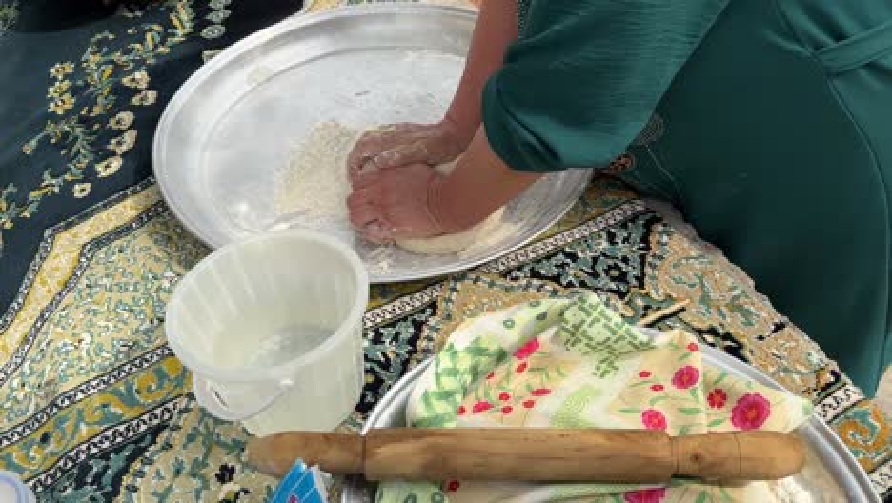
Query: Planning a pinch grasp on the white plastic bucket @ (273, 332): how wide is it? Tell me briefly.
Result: Looks like 7.0 inches.
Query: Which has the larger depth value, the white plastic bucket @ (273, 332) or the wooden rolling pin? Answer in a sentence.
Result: It would be the white plastic bucket.
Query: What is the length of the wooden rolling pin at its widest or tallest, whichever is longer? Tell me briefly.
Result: 17.3 inches, roughly.
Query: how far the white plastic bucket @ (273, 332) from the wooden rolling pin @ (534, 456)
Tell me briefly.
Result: 11.4 inches or so.
